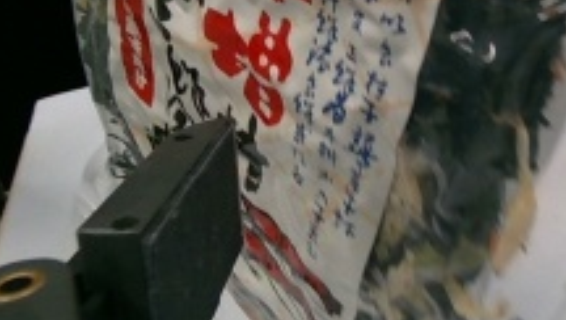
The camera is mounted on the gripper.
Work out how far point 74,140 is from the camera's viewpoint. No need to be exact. Around 41cm.
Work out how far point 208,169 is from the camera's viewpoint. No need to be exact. Around 9cm.
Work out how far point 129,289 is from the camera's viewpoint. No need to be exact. Around 7cm.
